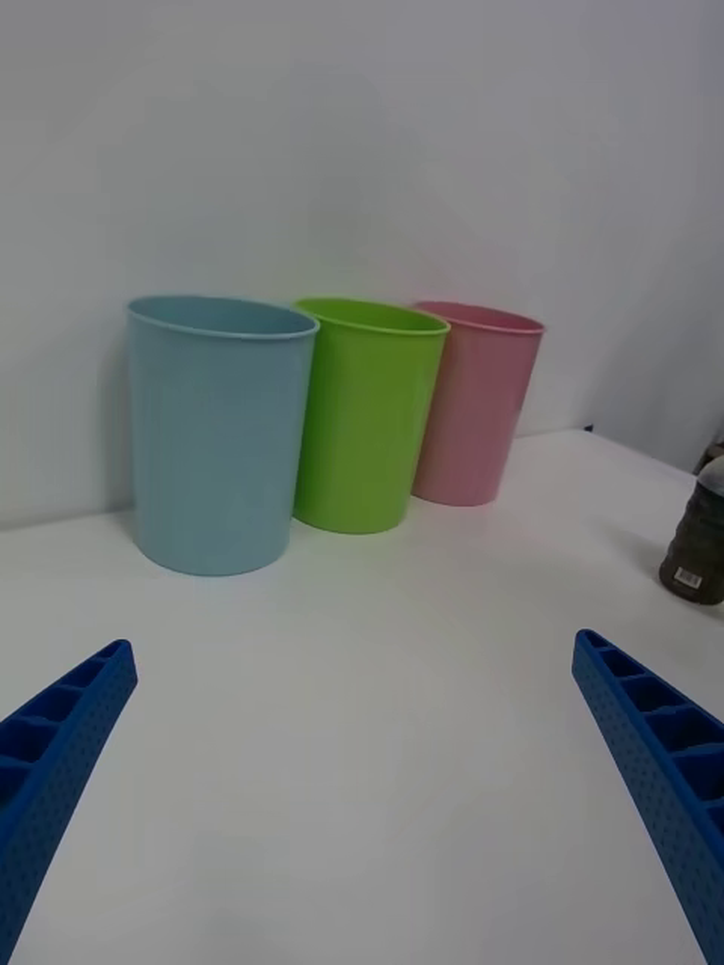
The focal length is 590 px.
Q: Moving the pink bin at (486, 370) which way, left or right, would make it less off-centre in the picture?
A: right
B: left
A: B
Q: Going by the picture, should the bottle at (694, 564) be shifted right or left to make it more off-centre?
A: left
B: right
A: B
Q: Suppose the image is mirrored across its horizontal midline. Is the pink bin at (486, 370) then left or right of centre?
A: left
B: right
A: B
